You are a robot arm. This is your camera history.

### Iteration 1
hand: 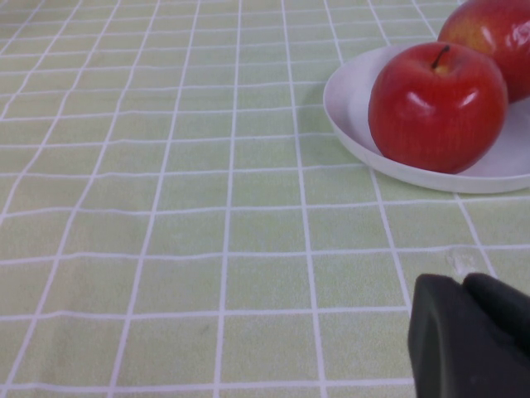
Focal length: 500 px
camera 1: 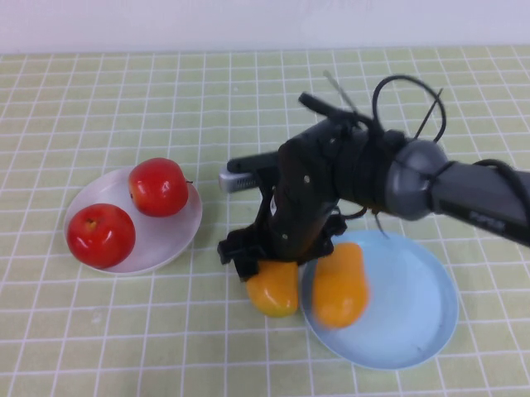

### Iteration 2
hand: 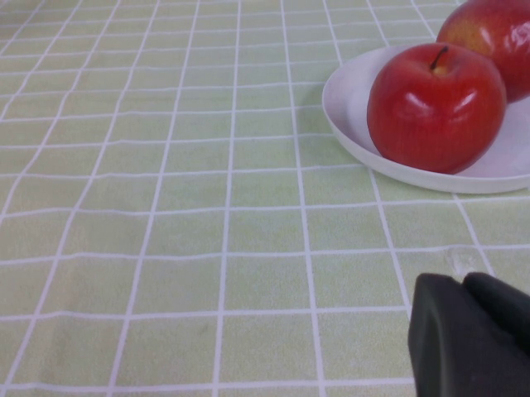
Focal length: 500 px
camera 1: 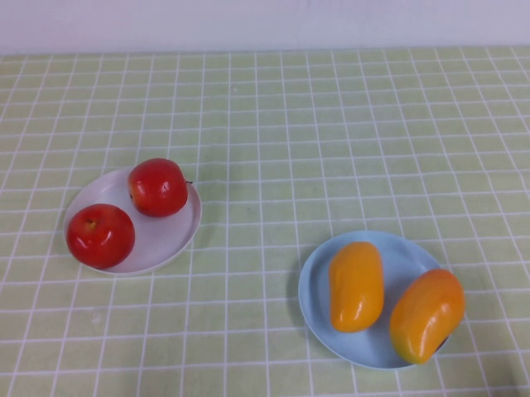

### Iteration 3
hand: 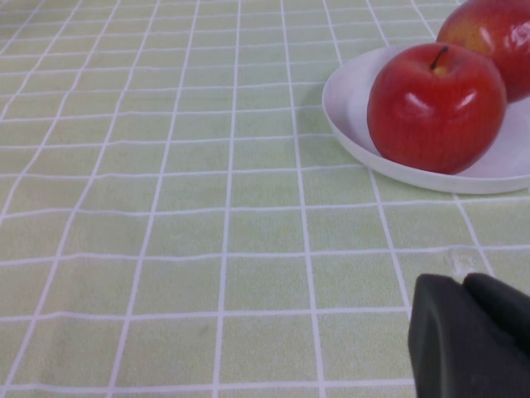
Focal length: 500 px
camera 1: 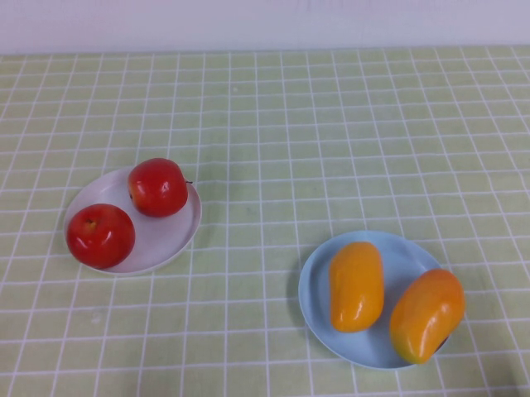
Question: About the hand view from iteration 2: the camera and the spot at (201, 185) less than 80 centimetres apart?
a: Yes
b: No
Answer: a

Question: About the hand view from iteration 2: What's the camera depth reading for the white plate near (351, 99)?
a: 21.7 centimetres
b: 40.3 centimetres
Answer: b

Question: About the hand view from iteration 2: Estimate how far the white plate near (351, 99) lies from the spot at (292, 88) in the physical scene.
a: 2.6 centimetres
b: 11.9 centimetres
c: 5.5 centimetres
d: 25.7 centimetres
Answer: c

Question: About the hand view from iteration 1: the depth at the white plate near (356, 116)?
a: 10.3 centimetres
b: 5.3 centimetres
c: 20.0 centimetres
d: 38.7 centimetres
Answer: d

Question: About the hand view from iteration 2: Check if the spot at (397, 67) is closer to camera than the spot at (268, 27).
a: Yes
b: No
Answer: a

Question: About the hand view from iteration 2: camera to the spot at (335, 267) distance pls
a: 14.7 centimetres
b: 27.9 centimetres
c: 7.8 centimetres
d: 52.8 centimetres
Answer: b

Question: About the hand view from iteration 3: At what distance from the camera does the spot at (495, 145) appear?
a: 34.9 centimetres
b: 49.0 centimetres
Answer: a

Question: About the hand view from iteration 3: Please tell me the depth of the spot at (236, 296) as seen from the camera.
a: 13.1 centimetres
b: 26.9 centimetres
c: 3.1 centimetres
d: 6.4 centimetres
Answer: b

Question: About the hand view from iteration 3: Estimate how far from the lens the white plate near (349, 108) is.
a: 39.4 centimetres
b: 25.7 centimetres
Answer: a

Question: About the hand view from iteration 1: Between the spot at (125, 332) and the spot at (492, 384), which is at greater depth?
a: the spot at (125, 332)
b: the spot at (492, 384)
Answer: a

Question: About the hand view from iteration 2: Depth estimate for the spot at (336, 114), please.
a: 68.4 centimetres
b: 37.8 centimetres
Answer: b

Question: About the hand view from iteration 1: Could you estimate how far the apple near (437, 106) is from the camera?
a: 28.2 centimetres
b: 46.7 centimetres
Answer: a

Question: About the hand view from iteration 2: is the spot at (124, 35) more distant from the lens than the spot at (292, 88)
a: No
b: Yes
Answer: b

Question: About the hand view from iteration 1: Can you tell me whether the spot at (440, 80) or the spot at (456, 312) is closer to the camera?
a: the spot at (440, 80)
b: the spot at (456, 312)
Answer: b

